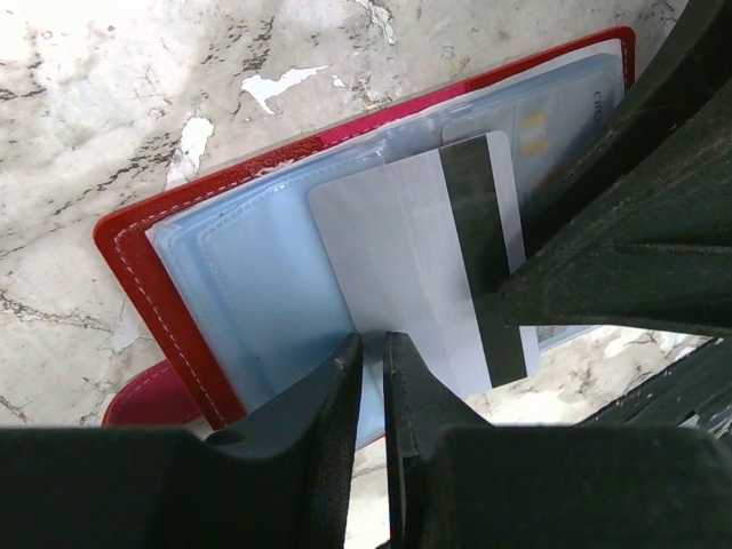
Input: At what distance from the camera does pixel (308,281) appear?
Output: 0.137 meters.
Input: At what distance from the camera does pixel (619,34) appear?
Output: 0.149 meters.
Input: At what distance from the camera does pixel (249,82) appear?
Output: 0.119 meters.
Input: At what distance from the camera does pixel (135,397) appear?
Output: 0.136 meters.
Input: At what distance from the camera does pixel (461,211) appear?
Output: 0.137 meters.
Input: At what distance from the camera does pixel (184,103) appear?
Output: 0.116 meters.
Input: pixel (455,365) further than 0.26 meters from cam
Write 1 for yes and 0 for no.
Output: 0
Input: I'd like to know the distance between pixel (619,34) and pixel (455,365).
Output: 0.115 meters.
